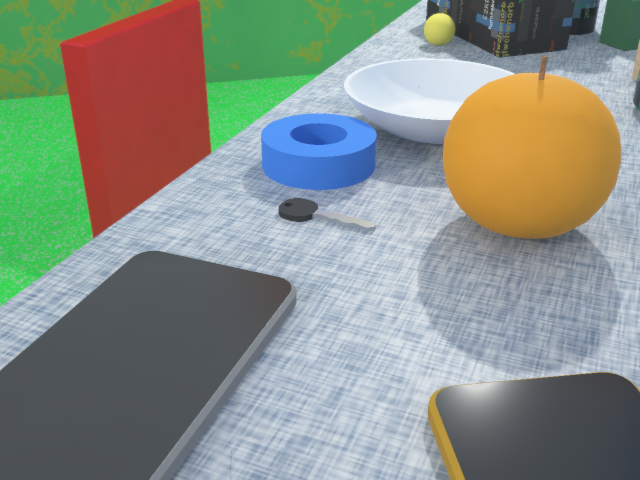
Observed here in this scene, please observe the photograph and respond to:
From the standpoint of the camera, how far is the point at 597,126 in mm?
313

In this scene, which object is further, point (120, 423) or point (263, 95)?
point (263, 95)

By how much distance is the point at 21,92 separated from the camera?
3.051 meters

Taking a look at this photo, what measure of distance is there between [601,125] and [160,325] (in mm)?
198

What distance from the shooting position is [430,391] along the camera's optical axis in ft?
0.853

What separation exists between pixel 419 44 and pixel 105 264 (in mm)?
401

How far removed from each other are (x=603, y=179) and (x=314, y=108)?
0.766ft

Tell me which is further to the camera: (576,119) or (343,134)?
(343,134)

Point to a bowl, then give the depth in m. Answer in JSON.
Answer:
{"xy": [417, 94], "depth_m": 0.504}

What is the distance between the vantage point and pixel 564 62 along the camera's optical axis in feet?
1.960

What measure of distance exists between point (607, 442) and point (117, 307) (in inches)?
7.10

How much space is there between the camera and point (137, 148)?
1.698 metres

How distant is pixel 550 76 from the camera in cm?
33.2

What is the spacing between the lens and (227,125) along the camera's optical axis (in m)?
2.807

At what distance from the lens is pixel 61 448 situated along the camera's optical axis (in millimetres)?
225

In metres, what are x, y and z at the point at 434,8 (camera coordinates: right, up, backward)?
(0.106, 0.214, -0.692)

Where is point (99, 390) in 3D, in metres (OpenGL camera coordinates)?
(-0.073, -0.050, -0.248)

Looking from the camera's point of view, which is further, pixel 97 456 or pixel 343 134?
pixel 343 134
